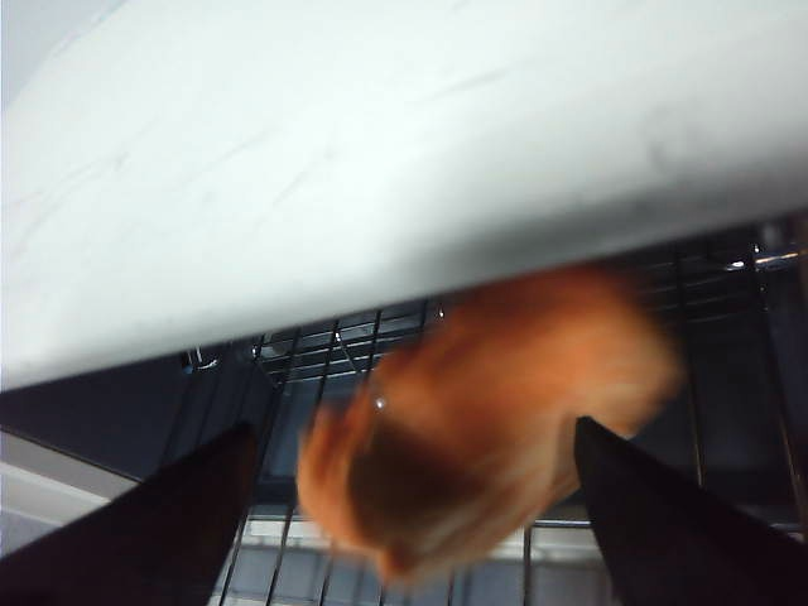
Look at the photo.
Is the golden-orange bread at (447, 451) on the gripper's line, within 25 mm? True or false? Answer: true
